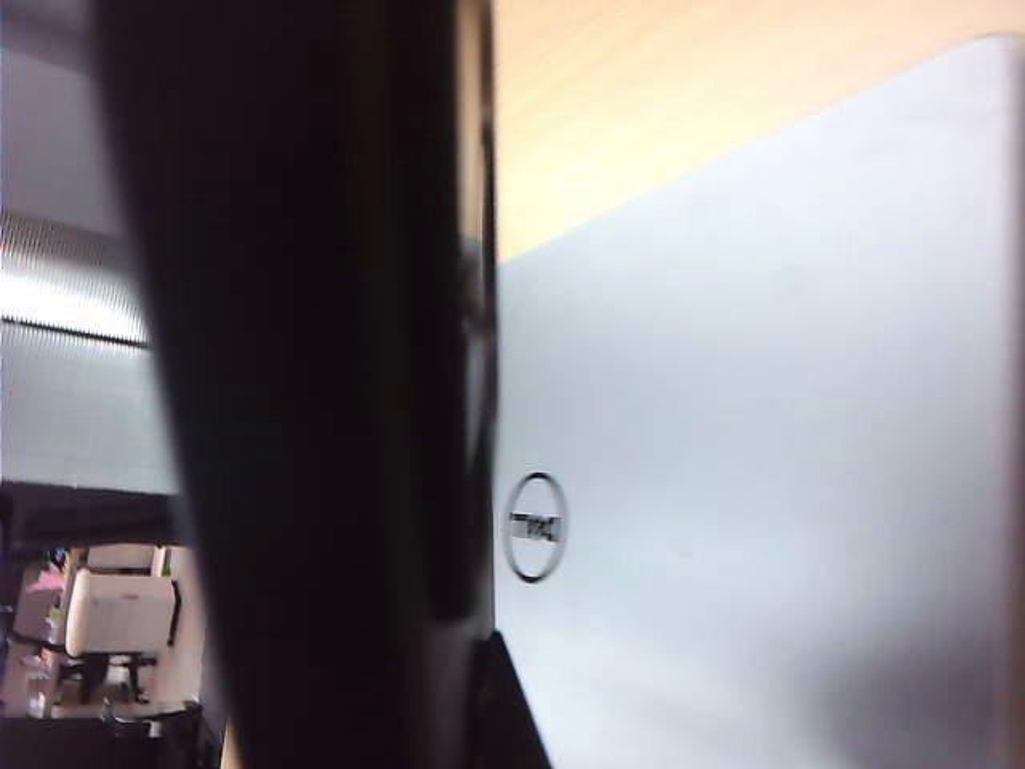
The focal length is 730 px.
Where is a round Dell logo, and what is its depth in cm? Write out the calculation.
Pixel: (535, 532)
Edge pixels: (535, 473), (535, 582)
Apparent span = 582 - 473 = 109 px
Physical span ~ 3.9 cm
Distance from the camera = focal length * physical span / apparent span = 730 * 3.9 / 109 = 26.1 cm
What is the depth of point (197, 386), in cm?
4.9
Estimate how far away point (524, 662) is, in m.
0.26
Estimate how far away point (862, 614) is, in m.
0.16
